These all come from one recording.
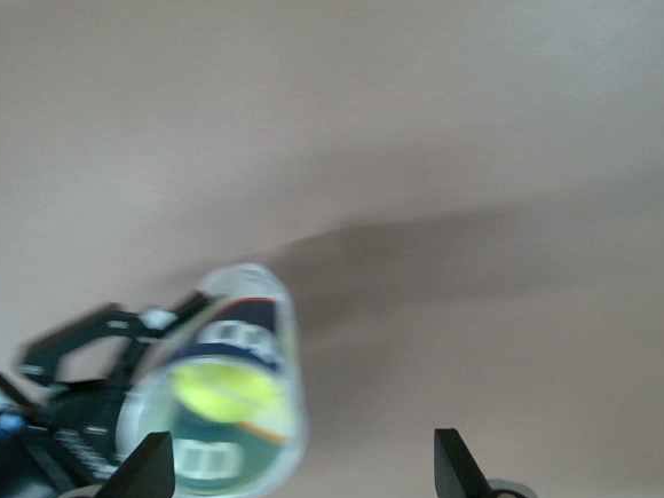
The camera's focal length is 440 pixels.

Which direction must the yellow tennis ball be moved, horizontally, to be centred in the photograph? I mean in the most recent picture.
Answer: Right
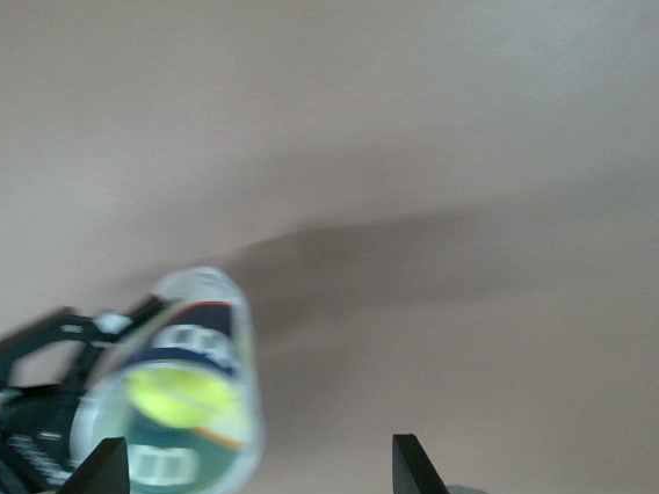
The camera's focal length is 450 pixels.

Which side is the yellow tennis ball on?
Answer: Left
